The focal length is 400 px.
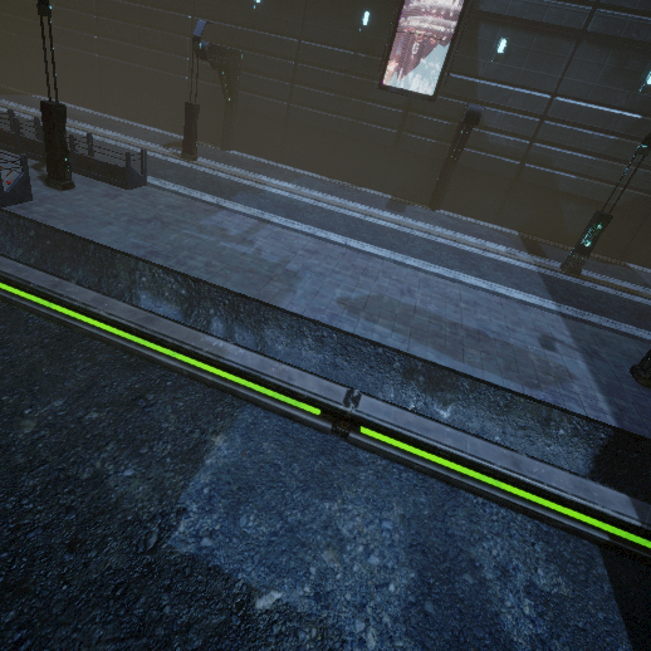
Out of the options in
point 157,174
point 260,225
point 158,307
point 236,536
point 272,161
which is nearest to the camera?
point 236,536

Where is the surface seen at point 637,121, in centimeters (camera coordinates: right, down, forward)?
(1314, -868, 1768)

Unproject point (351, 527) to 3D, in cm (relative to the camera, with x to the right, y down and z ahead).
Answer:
(38, 315, 647)

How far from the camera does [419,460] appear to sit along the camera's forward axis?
770 cm

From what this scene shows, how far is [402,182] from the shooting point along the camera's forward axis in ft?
70.0

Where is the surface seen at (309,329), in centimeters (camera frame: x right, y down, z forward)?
(-39, 9, 930)

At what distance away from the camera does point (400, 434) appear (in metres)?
7.50

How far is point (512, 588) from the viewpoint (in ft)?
20.9

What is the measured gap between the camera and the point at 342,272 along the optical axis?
38.8 ft

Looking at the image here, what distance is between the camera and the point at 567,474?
762 centimetres

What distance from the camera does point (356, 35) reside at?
1870cm

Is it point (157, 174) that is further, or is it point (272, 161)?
point (272, 161)

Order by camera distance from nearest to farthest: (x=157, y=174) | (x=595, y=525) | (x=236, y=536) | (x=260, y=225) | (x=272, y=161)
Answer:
(x=236, y=536), (x=595, y=525), (x=260, y=225), (x=157, y=174), (x=272, y=161)

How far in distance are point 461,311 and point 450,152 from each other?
37.7 ft

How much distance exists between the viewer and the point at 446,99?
62.0 ft

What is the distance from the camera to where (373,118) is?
20.0 m

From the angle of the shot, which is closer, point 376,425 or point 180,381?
point 376,425

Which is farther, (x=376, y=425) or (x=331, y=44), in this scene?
(x=331, y=44)

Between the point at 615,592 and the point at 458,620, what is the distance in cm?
287

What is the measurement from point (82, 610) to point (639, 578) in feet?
27.3

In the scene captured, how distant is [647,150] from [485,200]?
7.08 meters

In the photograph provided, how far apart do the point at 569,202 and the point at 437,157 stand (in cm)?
657

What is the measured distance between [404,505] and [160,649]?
4077 millimetres
